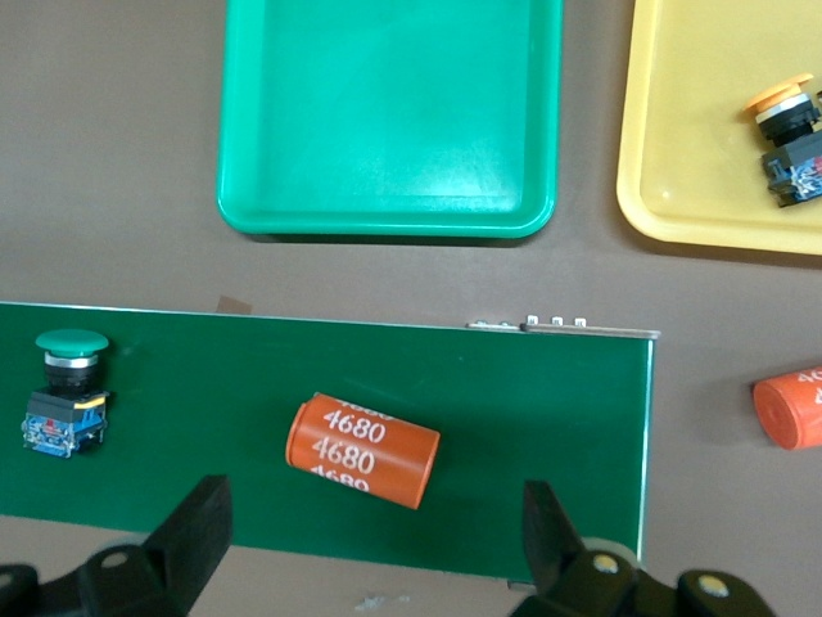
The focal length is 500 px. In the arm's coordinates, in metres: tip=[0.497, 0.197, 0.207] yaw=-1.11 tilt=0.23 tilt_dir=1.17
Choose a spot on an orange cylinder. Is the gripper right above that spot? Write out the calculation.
Orange cylinder: pixel (375, 453)
Going straight down, the gripper lands at: (412, 446)
Offset right in the image ~ -0.017 m
Offset up in the image ~ -0.003 m
Image right, in the arm's axes = (cos(yaw), sin(yaw)) = (cos(-1.11), sin(-1.11)) = (0.445, -0.896)
Image up, in the arm's axes = (-sin(yaw), cos(yaw)) = (0.896, 0.445)
Move = offset right * image right + offset up * image up = -0.017 * (0.445, -0.896) + (-0.003) * (0.896, 0.445) = (-0.010, 0.014) m
New position = tip + move = (0.497, 0.197) + (-0.010, 0.014) = (0.487, 0.211) m
Distance to move = sqrt((-0.010)**2 + 0.014**2) = 0.017 m
Lined up (within 0.02 m)? 0.017 < 0.02, so yes
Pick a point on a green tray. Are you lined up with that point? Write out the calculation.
Green tray: pixel (380, 116)
Going straight down, the gripper lands at: (412, 446)
Offset right in the image ~ -0.042 m
Offset up in the image ~ 0.224 m
Image right, in the arm's axes = (cos(yaw), sin(yaw)) = (cos(-1.11), sin(-1.11)) = (0.445, -0.896)
Image up, in the arm's axes = (-sin(yaw), cos(yaw)) = (0.896, 0.445)
Move = offset right * image right + offset up * image up = -0.042 * (0.445, -0.896) + 0.224 * (0.896, 0.445) = (0.182, 0.137) m
New position = tip + move = (0.497, 0.197) + (0.182, 0.137) = (0.679, 0.334) m
Distance to move = sqrt(0.182**2 + 0.137**2) = 0.228 m
Lined up (within 0.02 m)? 0.228 >= 0.02, so no
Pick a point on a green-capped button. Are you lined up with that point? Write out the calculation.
Green-capped button: pixel (64, 343)
Going straight down, the gripper lands at: (412, 446)
Offset right in the image ~ -0.240 m
Offset up in the image ~ 0.050 m
Image right, in the arm's axes = (cos(yaw), sin(yaw)) = (cos(-1.11), sin(-1.11)) = (0.445, -0.896)
Image up, in the arm's axes = (-sin(yaw), cos(yaw)) = (0.896, 0.445)
Move = offset right * image right + offset up * image up = -0.240 * (0.445, -0.896) + 0.050 * (0.896, 0.445) = (-0.062, 0.237) m
New position = tip + move = (0.497, 0.197) + (-0.062, 0.237) = (0.435, 0.434) m
Distance to move = sqrt((-0.062)**2 + 0.237**2) = 0.245 m
Lined up (within 0.02 m)? 0.245 >= 0.02, so no
